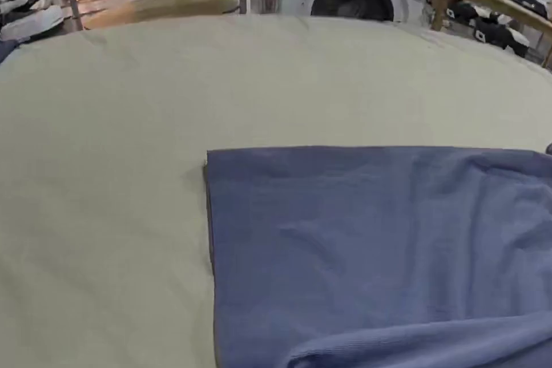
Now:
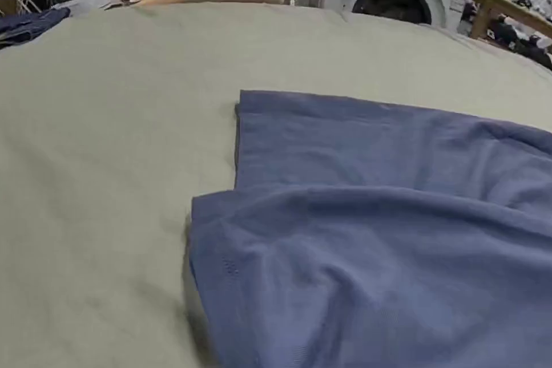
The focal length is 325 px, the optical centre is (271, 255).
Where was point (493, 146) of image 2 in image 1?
[481, 183]
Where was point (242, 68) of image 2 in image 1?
[203, 113]
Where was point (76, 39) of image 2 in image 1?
[22, 82]
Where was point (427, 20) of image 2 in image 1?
[390, 14]
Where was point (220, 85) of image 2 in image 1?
[181, 139]
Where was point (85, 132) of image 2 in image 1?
[40, 224]
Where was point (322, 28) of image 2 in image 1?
[285, 45]
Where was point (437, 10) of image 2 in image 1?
[399, 1]
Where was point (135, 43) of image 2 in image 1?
[84, 85]
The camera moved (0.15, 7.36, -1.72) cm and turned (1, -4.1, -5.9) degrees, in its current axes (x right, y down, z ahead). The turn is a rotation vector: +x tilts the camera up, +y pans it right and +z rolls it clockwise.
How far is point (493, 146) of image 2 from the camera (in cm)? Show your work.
Match in image 1: (481, 183)
Lens distortion: too large to triangulate
Depth by eye ≈ 27.5 cm
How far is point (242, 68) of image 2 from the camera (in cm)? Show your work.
Match in image 1: (203, 113)
Lens distortion: too large to triangulate
Depth by eye ≈ 34.9 cm
